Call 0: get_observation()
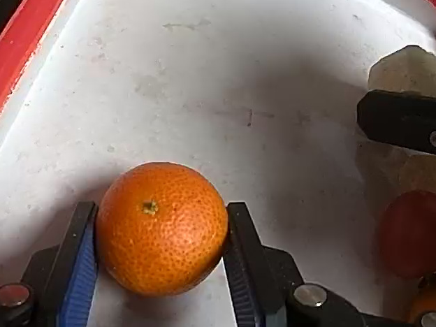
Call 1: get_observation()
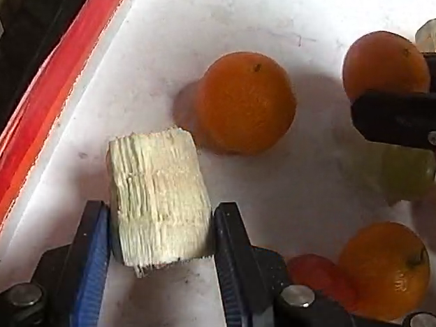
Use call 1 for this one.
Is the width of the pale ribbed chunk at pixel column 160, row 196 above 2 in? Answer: No
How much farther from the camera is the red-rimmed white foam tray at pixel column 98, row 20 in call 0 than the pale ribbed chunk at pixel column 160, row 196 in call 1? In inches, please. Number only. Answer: 2.0
